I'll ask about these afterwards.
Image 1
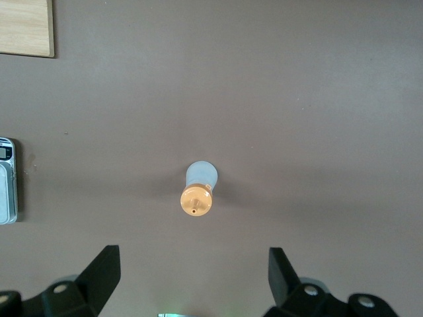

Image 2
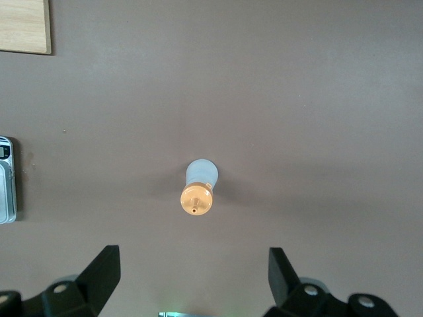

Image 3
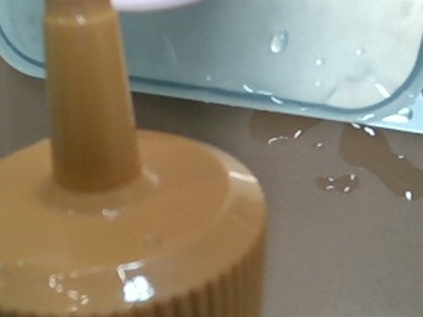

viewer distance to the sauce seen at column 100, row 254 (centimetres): 7
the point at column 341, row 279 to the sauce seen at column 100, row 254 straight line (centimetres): 19
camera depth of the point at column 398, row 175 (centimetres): 23
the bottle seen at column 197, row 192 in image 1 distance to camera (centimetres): 42
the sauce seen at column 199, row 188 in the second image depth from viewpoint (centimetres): 42
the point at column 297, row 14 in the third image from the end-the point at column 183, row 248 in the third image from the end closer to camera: point at column 297, row 14 in the third image from the end
